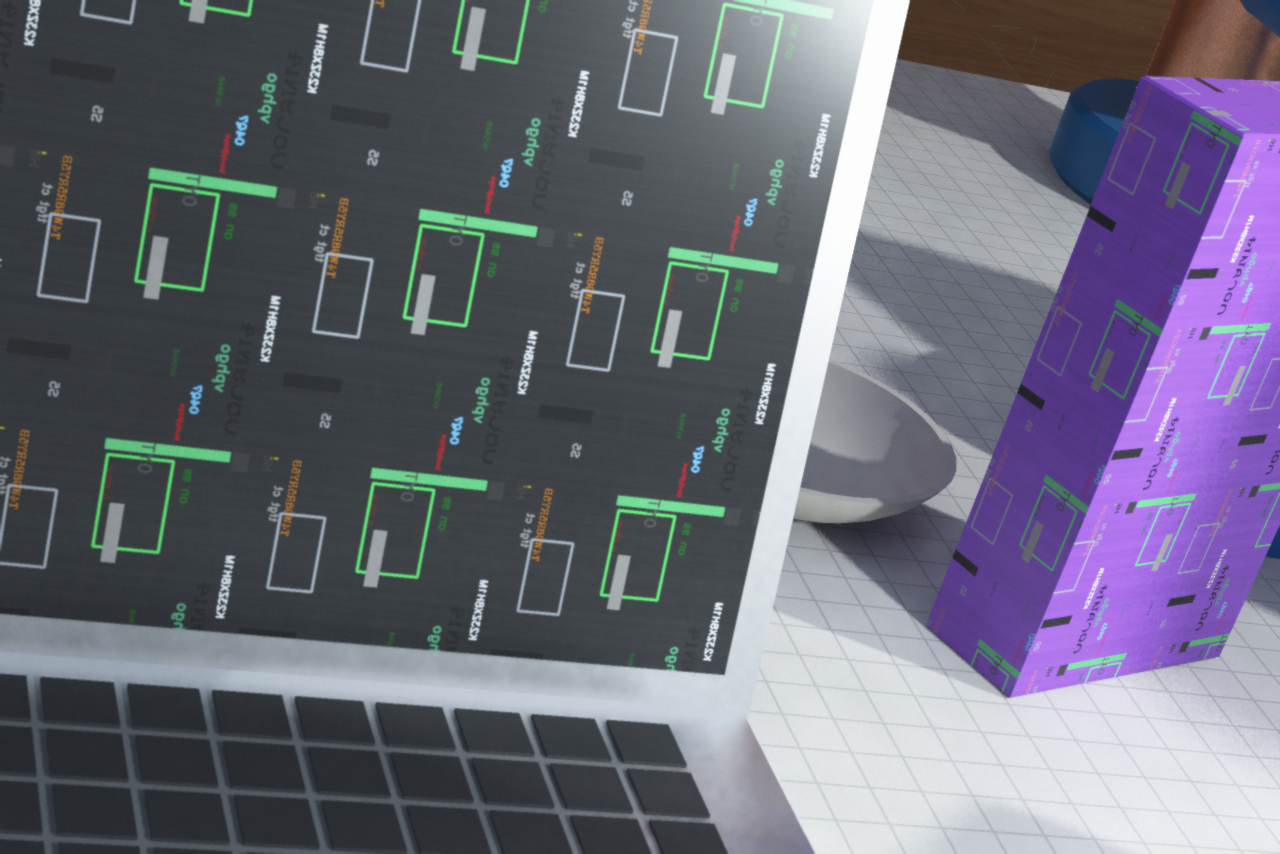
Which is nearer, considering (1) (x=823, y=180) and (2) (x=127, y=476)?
(2) (x=127, y=476)

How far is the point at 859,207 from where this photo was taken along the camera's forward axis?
584 mm

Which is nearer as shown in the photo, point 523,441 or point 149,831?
point 149,831

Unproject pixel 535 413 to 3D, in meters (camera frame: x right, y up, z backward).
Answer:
(-0.024, 0.003, -0.570)

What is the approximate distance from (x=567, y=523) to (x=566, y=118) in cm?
9.6

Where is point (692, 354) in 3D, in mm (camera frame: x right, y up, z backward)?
(12, 17, -579)

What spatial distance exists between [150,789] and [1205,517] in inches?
12.45

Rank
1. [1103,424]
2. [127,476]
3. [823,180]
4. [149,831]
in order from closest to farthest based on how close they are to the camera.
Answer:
1. [149,831]
2. [127,476]
3. [823,180]
4. [1103,424]

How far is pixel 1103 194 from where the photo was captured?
0.640 m

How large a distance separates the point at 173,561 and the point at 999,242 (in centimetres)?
53.3

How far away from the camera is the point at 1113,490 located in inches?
25.71

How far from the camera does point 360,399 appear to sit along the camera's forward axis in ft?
1.823

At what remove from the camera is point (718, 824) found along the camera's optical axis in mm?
564

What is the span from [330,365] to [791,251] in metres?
0.112

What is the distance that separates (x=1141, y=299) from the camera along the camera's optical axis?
2.075 ft

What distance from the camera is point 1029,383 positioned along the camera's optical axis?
66.4 cm

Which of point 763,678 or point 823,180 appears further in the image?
point 763,678

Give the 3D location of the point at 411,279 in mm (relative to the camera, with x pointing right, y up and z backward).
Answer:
(-51, 33, -552)

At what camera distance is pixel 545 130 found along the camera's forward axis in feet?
1.814

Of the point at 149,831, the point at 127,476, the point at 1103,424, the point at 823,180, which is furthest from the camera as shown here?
the point at 1103,424

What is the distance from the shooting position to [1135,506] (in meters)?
0.664

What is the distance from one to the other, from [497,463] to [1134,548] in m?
0.199

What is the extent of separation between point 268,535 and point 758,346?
123 millimetres
